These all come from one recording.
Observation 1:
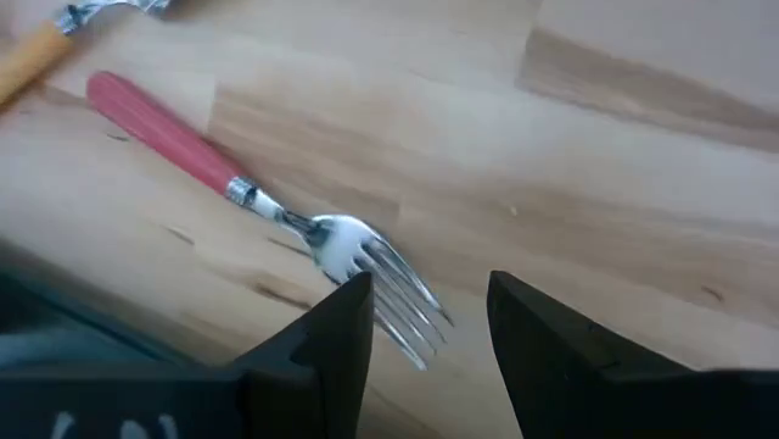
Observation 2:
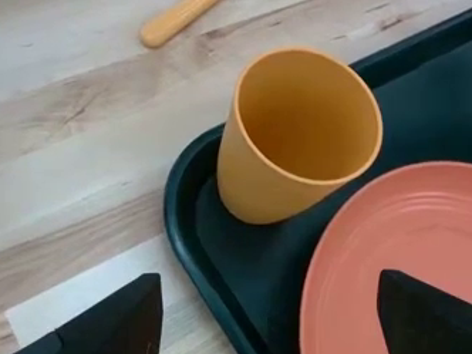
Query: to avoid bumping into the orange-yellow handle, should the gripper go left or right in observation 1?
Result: right
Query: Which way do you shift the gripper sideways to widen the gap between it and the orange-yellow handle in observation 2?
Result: right
